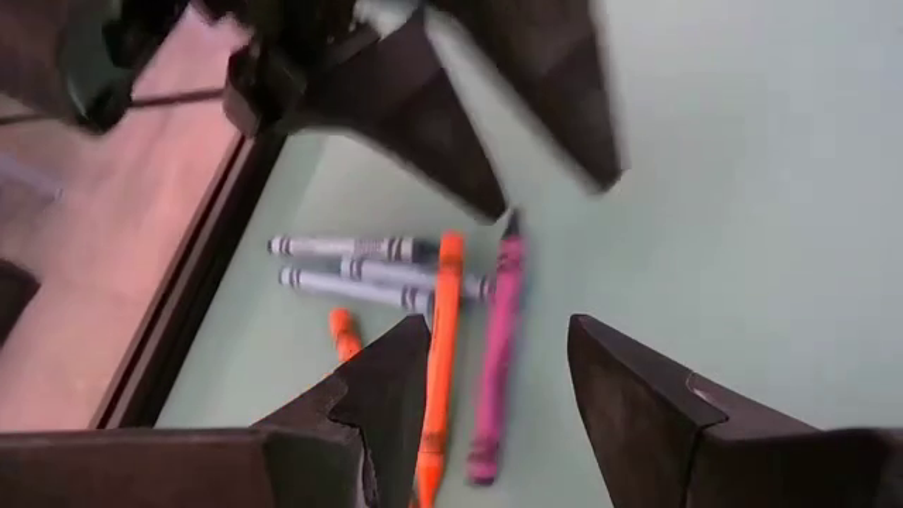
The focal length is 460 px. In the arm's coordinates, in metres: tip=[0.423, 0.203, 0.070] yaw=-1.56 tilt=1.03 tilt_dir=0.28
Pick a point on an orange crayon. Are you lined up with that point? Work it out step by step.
Orange crayon: pixel (440, 366)
Spot straight below the gripper: (554, 404)
Offset right in the picture ≈ -0.034 m
Offset up in the picture ≈ 0.013 m
Picture right, in the arm's axes = (cos(yaw), sin(yaw)) = (cos(-1.56), sin(-1.56)) = (0.011, -1.000)
Picture up, in the arm's axes = (-sin(yaw), cos(yaw)) = (1.000, 0.011)
Move = offset right · picture right + offset up · picture up = -0.034 · (0.011, -1.000) + 0.013 · (1.000, 0.011) = (0.013, 0.034) m
Target = tip + move = (0.423, 0.203) + (0.013, 0.034) = (0.436, 0.237) m
Distance to move = √(0.013² + 0.034²) = 0.036 m
Lined up (within 0.02 m)? 0.036 ≥ 0.02, so no
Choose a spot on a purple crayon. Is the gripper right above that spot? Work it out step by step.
Purple crayon: pixel (512, 249)
Spot straight below the gripper: (554, 404)
Offset right in the picture ≈ -0.005 m
Offset up in the picture ≈ 0.055 m
Picture right, in the arm's axes = (cos(yaw), sin(yaw)) = (cos(-1.56), sin(-1.56)) = (0.011, -1.000)
Picture up, in the arm's axes = (-sin(yaw), cos(yaw)) = (1.000, 0.011)
Move = offset right · picture right + offset up · picture up = -0.005 · (0.011, -1.000) + 0.055 · (1.000, 0.011) = (0.055, 0.006) m
Target = tip + move = (0.423, 0.203) + (0.055, 0.006) = (0.478, 0.209) m
Distance to move = √(0.055² + 0.006²) = 0.055 m
Lined up (within 0.02 m)? 0.055 ≥ 0.02, so no
